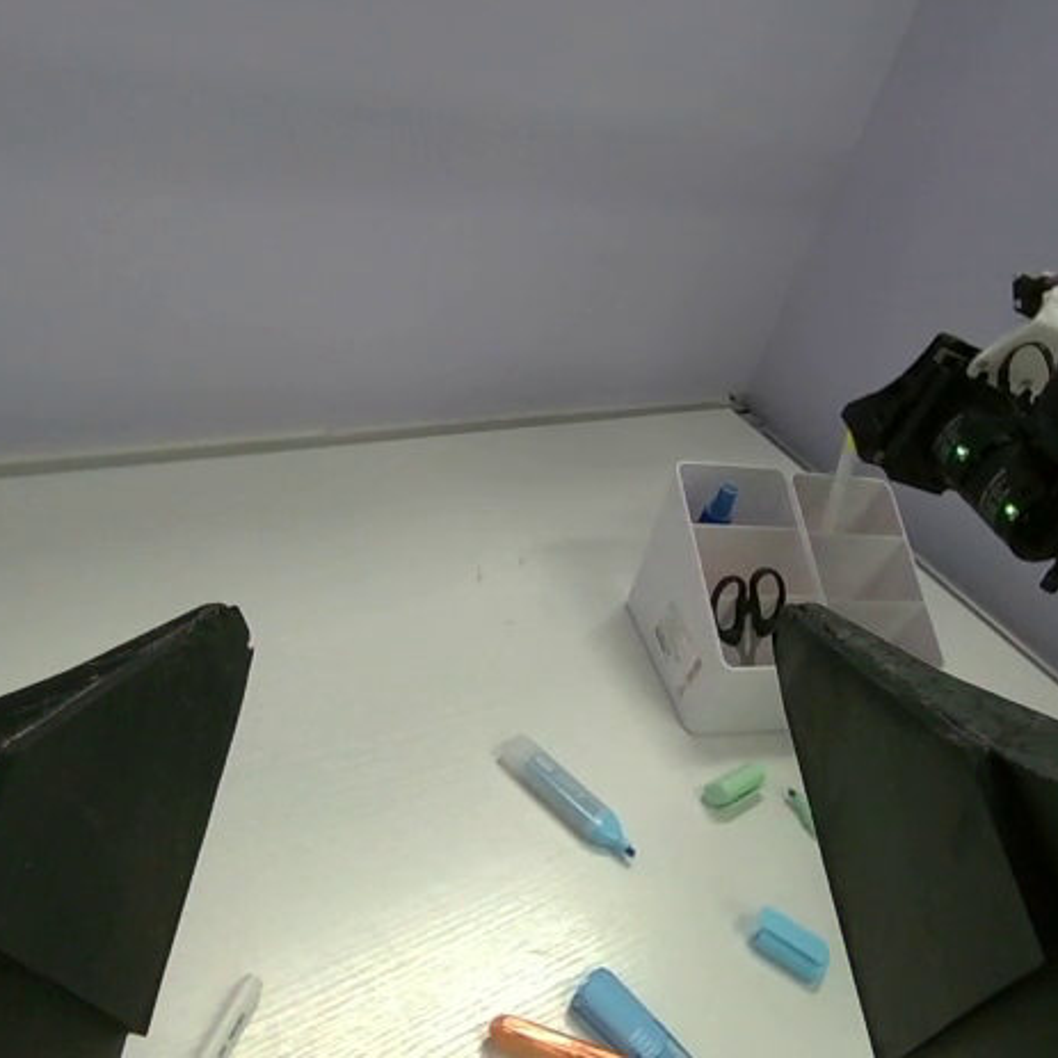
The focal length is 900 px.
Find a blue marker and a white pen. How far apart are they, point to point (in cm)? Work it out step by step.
Blue marker: at (524, 759), depth ≈ 55.7 cm
White pen: at (241, 1006), depth ≈ 40.6 cm
Offset across the image ≈ 14.7 cm
Depth offset = 55.7 − 40.6 = 15.1 cm
Total distance = √(offset across the image² + depth offset²) = √(14.7² + 15.1²) = 21.1 cm
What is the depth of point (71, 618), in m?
0.56
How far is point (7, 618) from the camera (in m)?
0.55
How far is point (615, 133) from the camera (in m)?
0.79
